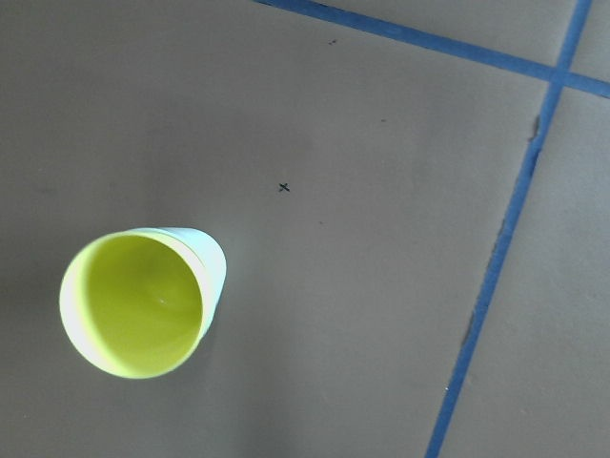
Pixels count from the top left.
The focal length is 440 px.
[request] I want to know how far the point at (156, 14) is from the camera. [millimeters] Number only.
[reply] 323
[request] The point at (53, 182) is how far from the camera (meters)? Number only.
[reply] 0.335
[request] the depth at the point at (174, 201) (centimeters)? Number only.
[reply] 33.6
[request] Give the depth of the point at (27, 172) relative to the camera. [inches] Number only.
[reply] 13.2
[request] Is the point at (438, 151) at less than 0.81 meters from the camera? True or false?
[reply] true
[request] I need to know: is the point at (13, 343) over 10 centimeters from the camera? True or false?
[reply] true
